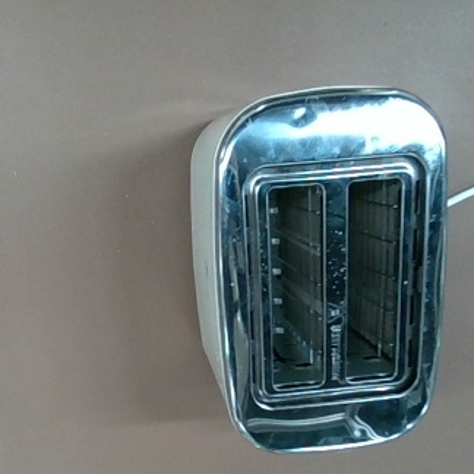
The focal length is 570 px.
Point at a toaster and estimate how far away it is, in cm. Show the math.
Position in the image: (331, 306)
Edges: (315, 90), (325, 448)
Size in the image = sqrt((325 - 315)^2 + (448 - 90)^2) = 358 px
Physical size ≈ 24.7 cm
Distance from the camera = focal length * physical size / size in the image = 570 * 24.7 / 358 = 39.3 cm
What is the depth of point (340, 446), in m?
0.42
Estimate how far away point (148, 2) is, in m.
0.48
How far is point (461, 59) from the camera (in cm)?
50.8
